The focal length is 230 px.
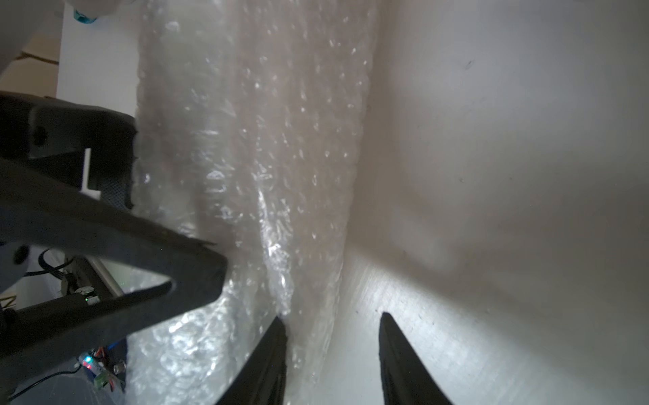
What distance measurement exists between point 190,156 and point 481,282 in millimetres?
143

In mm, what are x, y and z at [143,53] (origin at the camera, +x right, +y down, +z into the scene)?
(-65, -48, 80)

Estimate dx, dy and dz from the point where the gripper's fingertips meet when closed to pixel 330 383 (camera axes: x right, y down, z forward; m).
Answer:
(0.001, 0.067, 0.060)

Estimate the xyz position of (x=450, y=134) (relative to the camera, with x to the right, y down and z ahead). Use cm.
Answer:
(6.3, -3.1, 11.7)

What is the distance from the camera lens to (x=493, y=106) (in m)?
0.109

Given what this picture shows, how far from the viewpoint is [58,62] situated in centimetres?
33.5

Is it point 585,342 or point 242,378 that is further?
point 585,342

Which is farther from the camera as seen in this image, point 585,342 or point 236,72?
point 585,342

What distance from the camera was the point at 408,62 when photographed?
0.401ft

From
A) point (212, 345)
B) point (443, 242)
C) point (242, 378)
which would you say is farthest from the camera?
point (443, 242)

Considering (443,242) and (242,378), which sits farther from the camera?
(443,242)

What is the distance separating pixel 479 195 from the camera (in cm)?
11.4

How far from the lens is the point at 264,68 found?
0.078 meters

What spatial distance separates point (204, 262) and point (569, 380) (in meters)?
0.164

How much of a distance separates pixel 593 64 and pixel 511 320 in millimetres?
111

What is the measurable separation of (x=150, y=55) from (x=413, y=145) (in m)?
0.120

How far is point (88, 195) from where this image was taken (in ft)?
0.230

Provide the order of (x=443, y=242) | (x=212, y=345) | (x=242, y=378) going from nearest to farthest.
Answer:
(x=242, y=378) → (x=212, y=345) → (x=443, y=242)

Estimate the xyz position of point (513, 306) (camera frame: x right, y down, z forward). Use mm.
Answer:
(90, 49, 110)

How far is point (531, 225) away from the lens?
0.347ft

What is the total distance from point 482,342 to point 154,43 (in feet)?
0.613

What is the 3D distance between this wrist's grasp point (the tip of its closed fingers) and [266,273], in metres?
0.034

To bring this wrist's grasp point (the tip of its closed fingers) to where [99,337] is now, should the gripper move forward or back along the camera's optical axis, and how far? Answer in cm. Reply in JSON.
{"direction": "back", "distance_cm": 2.3}

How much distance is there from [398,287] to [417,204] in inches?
1.85

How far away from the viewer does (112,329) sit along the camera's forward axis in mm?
73

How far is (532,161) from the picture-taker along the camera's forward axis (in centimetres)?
10.4

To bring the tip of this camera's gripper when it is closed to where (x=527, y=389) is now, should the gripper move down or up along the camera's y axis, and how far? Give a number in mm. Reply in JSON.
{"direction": "down", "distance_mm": 36}
